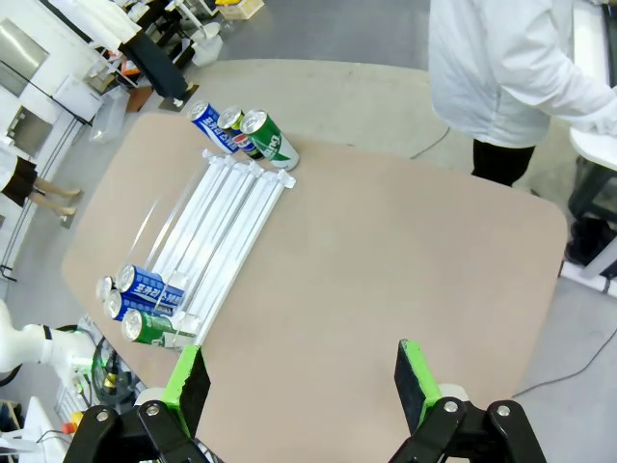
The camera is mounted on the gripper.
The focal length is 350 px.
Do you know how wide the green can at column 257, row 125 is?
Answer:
Roughly 5 cm
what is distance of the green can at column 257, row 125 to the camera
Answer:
Roughly 55 cm
